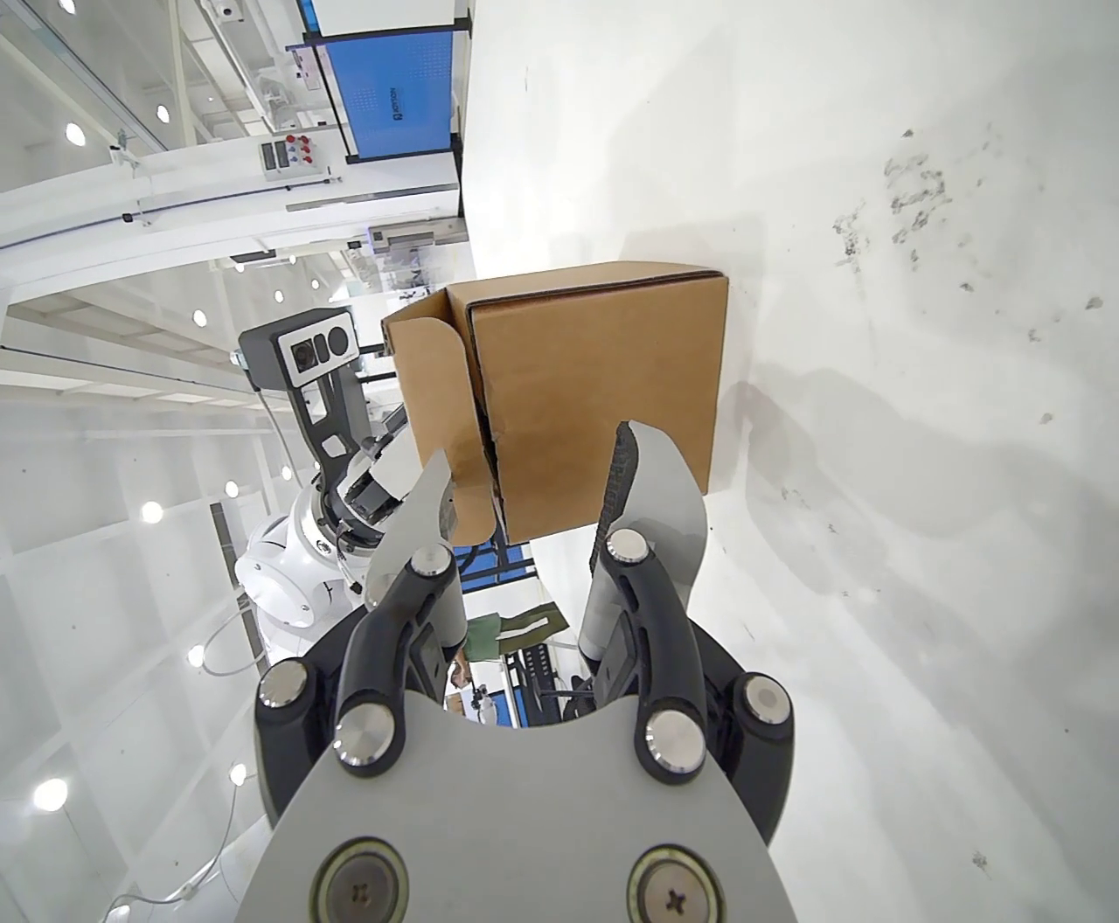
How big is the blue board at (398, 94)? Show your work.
Actual size: about 61.5 cm
Edge pixels: (343, 100), (450, 89)
Size in pixels = sqrt((450 - 343)^2 + (100 - 89)^2) = 108 px
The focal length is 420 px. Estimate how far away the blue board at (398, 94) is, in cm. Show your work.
Distance = focal length * actual size / size in pixels = 420 * 61.5 / 108 = 239.2 cm
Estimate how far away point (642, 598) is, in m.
0.076
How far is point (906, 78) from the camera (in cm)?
6.4
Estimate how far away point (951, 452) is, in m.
0.073
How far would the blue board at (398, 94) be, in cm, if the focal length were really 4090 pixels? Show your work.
Distance = focal length * actual size / size in pixels = 4090 * 61.5 / 108 = 2329.0 cm
